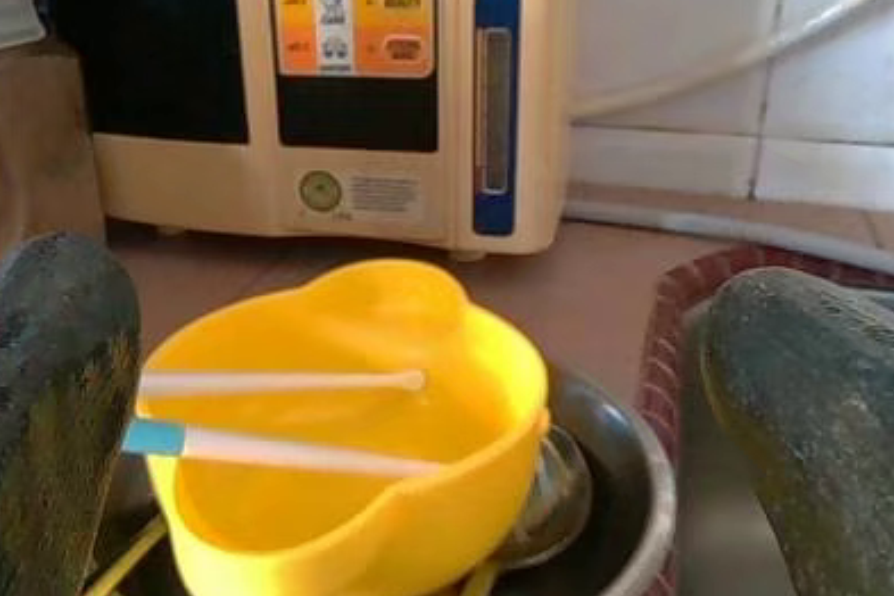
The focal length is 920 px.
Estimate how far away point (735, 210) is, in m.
0.507
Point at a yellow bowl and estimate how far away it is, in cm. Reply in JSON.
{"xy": [374, 556], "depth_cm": 19.7}
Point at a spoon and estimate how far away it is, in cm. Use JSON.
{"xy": [565, 485], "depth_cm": 25.6}
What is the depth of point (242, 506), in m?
0.217
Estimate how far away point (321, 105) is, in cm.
39.9
